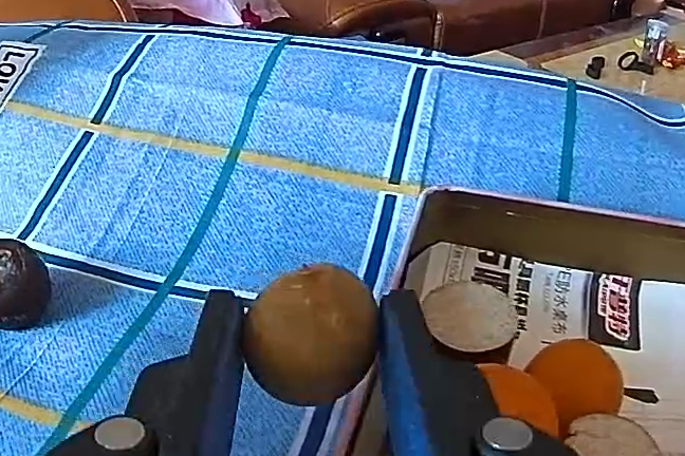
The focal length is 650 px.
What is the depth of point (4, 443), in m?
0.180
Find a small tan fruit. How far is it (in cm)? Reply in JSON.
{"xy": [311, 334], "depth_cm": 11.0}
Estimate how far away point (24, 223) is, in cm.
28.8
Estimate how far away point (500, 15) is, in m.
2.318
